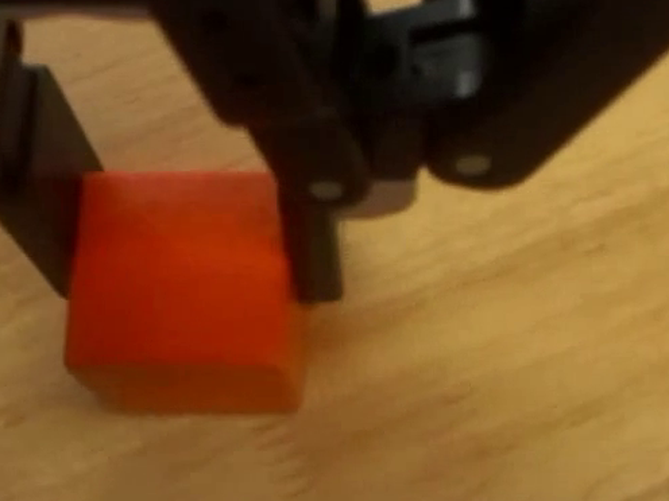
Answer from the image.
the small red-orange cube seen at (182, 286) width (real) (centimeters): 3
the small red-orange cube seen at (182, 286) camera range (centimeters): 15
